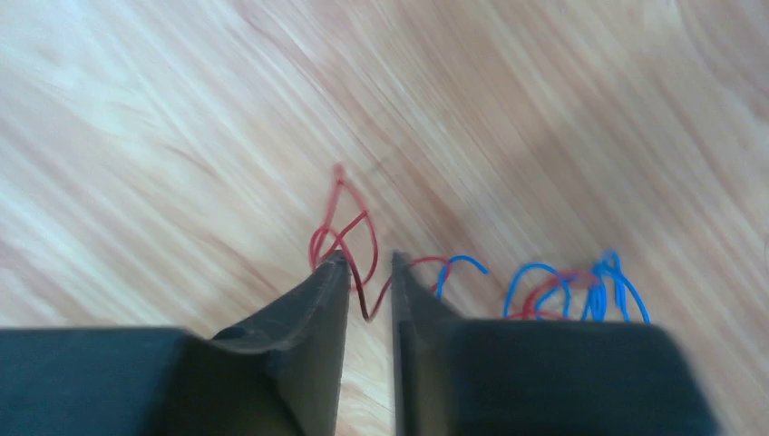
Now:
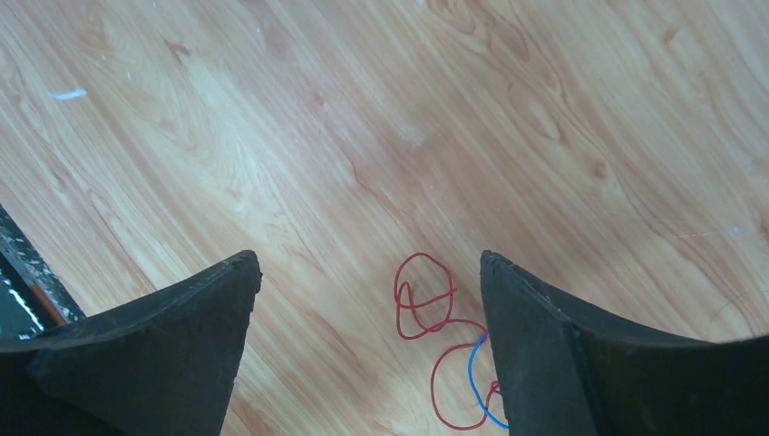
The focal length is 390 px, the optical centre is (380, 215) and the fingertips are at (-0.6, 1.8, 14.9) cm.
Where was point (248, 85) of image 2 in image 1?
out of view
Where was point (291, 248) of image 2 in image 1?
[163, 143]
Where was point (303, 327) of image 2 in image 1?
[196, 256]
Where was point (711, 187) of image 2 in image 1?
out of view
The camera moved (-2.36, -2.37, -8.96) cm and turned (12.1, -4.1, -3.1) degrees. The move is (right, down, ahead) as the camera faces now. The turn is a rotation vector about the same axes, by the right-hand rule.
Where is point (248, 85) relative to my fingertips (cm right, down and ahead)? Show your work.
In image 1: out of view, so can't triangulate
Estimated depth ≈ 26.8 cm
Right of the camera = (x − centre x) × depth ÷ focal length = (248 − 380) × 26.8 ÷ 390 = -9.1 cm
Down from the camera = (y − centre y) × depth ÷ focal length = (85 − 215) × 26.8 ÷ 390 = -8.9 cm
Offset = (right, down, depth) − fingertips = (-9.1, -8.9, 26.8) − (-0.6, 1.8, 14.9) = (-8.5, -10.7, 11.9) cm
Between the fingers? no
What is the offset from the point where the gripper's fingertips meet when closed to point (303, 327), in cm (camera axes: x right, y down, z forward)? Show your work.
In image 1: (196, 256)
Lens distortion: small
With the camera's turn undone = (196, 256) rotated by (-12.1, 4.1, 3.1) degrees = (218, 330)
Shift in x = 218 − 303 = -85 px
Pixels from centre = 218 − 380 = -162 px
Depth = (focal length × move right − pixels from centre × move ahead) ÷ shift = (390 × (-2.36) − (-162) × (-8.96)) ÷ (-85) = (-920.4 − 1451.52) ÷ (-85) = -2371.92 ÷ (-85) = 27.9 cm
Right of the camera = (x − centre x) × depth ÷ focal length = (303 − 380) × 27.9 ÷ 390 = -5.5 cm
Down from the camera = (y − centre y) × depth ÷ focal length = (327 − 215) × 27.9 ÷ 390 = 8.0 cm
Offset = (right, down, depth) − fingertips = (-5.5, 8.0, 27.9) − (-0.6, 1.8, 14.9) = (-4.9, 6.2, 13.0) cm
Between the fingers? no
